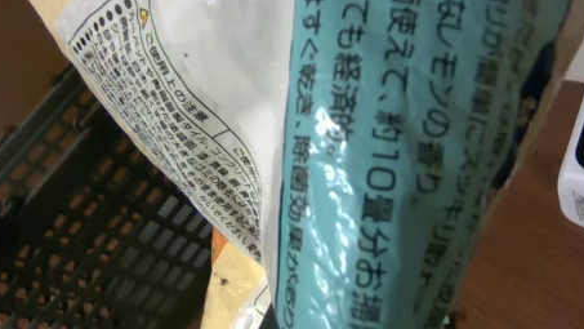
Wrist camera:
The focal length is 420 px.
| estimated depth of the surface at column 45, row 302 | 46.6 cm |
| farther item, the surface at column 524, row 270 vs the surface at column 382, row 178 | the surface at column 524, row 270 |
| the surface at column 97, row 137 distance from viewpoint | 41.9 cm |
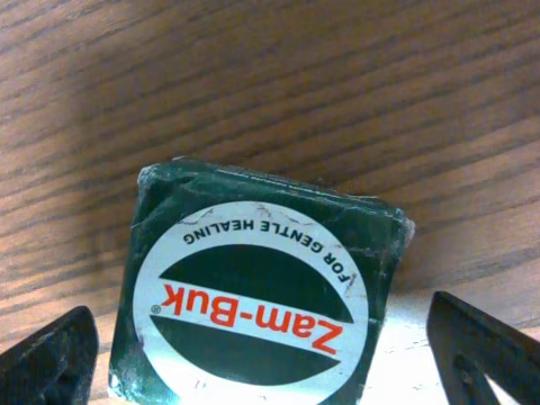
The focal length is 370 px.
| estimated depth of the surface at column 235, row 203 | 8.2 cm |
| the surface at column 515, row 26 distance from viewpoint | 10.0 cm |
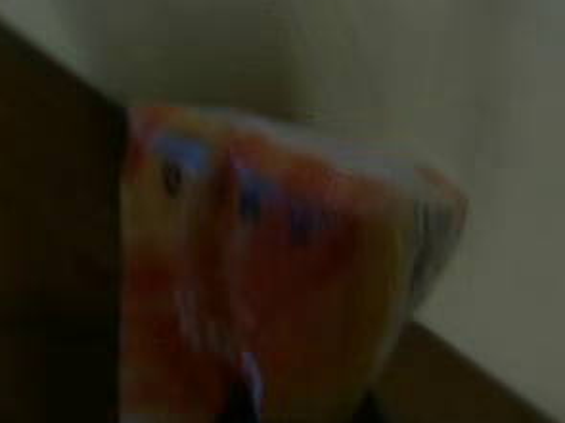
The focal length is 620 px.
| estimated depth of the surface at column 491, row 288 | 26.0 cm |
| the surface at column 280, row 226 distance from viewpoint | 8.2 cm |
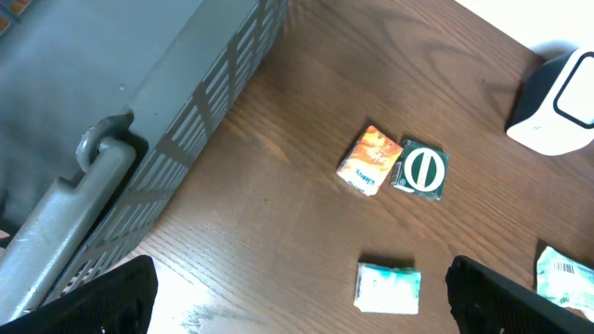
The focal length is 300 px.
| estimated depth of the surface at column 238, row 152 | 37.6 cm |
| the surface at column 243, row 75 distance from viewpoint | 30.1 cm |
